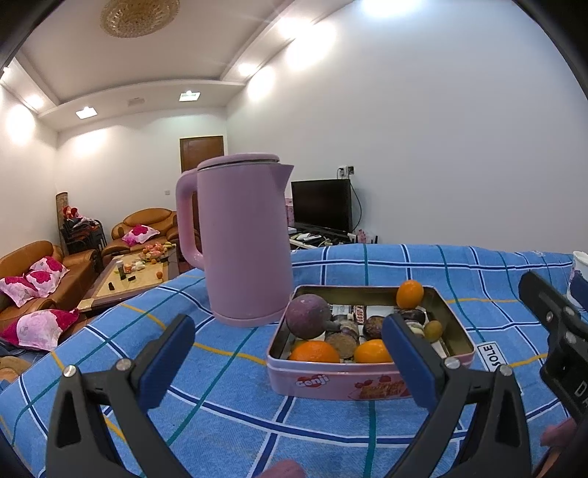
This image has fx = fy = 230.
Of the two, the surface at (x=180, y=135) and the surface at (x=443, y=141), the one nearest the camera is the surface at (x=443, y=141).
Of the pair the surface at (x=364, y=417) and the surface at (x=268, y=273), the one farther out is the surface at (x=268, y=273).
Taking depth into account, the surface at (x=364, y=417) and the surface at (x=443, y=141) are 1.562 m apart.
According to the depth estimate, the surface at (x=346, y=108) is 1.628 m from the camera.
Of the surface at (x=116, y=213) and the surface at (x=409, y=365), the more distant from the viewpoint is the surface at (x=116, y=213).
